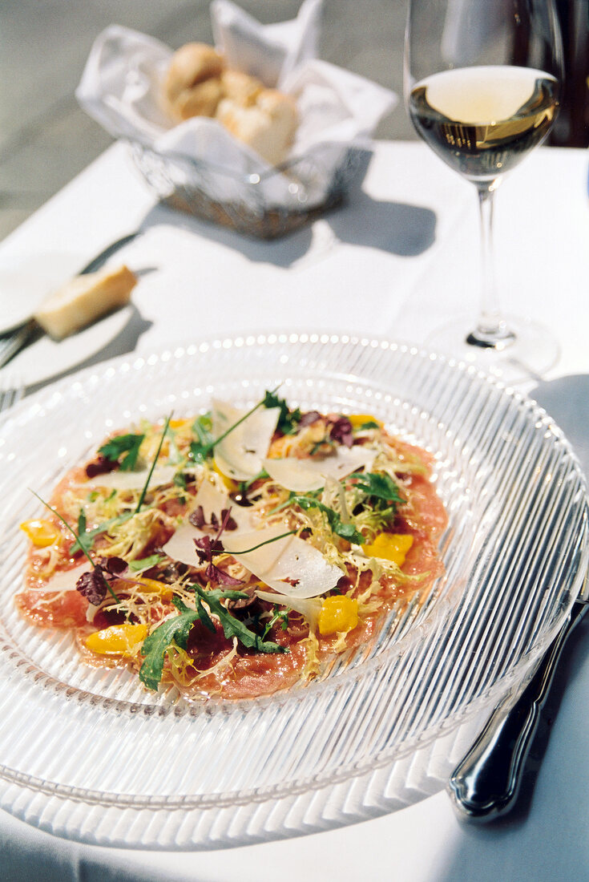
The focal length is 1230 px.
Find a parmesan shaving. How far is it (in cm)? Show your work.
Location: (317, 468)
Opposite edges: (271, 477), (374, 457)
Span in the image = √((374 - 271)² + (477 - 457)²) = 105 px
Actual span ≈ 6.0 cm
Distance from the camera = focal length · actual span / span in the image = 1230 · 6.0 / 105 = 70.3 cm
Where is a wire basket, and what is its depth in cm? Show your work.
Location: (254, 188)
Opposite edges: (148, 184), (349, 188)
Span in the image = √((349 - 148)² + (188 - 184)²) = 201 px
Actual span ≈ 16.1 cm
Distance from the camera = focal length · actual span / span in the image = 1230 · 16.1 / 201 = 98.5 cm
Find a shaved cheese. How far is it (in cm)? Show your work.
Location: (267, 559)
Opposite edges: (172, 536), (341, 575)
Span in the image = √((341 - 172)² + (575 - 536)²) = 173 px
Actual span ≈ 9.1 cm
Distance from the camera = focal length · actual span / span in the image = 1230 · 9.1 / 173 = 64.7 cm
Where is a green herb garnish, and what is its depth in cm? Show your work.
Location: (183, 629)
Opposite edges: (141, 652), (247, 596)
Span in the image = √((247 - 141)² + (652 - 596)²) = 120 px
Actual span ≈ 6.0 cm
Distance from the camera = focal length · actual span / span in the image = 1230 · 6.0 / 120 = 61.5 cm
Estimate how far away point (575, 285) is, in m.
0.858
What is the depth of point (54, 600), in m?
0.655
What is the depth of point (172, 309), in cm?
93.0
